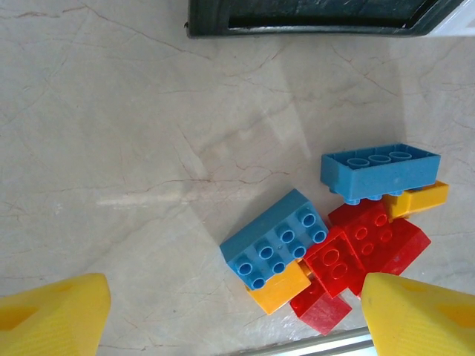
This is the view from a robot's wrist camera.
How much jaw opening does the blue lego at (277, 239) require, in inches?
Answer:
1.4 inches.
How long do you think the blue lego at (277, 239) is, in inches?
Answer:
2.4 inches.
